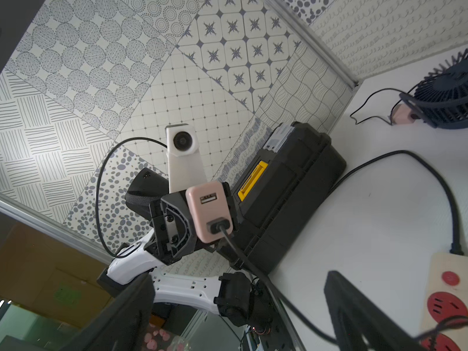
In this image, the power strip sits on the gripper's right.
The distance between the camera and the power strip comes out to 243 mm.
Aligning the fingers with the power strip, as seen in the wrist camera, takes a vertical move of 143 mm down.
